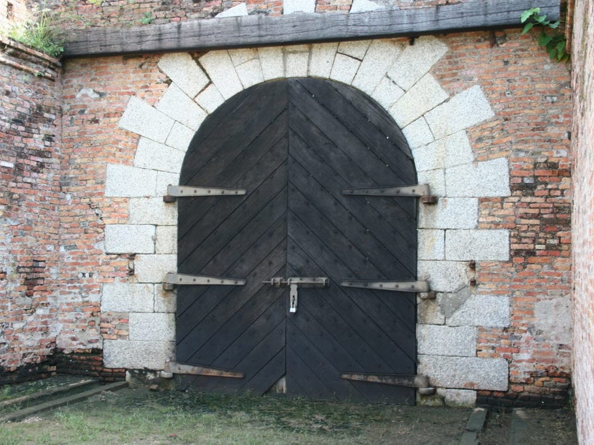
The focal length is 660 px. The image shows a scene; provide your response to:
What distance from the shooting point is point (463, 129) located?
5.99m

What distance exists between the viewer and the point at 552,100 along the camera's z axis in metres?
5.80

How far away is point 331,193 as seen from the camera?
6.29 m

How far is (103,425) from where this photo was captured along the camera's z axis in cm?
528

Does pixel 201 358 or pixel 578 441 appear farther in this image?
pixel 201 358

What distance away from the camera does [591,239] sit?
3.44 meters

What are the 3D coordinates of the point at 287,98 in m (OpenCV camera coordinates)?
(-0.09, -1.21, 6.48)

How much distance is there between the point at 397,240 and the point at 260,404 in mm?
1959

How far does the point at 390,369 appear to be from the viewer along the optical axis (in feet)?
19.8

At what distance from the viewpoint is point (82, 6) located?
7.10 m

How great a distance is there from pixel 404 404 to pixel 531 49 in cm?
336

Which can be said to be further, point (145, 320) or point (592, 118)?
point (145, 320)

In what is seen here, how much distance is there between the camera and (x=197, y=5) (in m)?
6.74

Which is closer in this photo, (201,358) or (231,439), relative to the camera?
(231,439)

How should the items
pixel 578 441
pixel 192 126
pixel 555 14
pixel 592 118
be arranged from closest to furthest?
pixel 592 118
pixel 578 441
pixel 555 14
pixel 192 126

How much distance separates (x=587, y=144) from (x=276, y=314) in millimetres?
3469

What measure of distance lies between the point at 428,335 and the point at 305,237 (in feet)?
4.77

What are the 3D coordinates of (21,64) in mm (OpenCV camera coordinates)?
(-2761, -1580, 6631)

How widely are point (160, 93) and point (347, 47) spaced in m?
1.98

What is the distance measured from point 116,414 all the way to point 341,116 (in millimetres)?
3375

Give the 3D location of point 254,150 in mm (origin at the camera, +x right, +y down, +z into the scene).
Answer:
(-417, -711, 6518)

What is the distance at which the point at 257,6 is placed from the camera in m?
6.55

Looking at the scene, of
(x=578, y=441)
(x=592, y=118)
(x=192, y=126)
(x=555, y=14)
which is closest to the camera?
(x=592, y=118)
